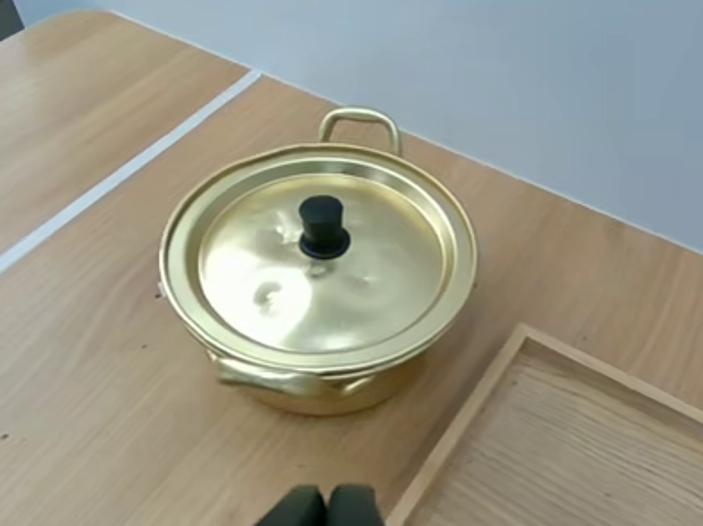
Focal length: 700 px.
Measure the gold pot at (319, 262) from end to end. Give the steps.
Real span: about 16.6 cm
Edge pixels: (253, 157), (401, 386)
Span in pixels = sqrt((401 - 253)^2 + (386 - 157)^2) = 273 px
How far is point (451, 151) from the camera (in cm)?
55.5
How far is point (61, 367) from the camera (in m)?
0.410
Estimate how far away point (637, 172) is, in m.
0.481
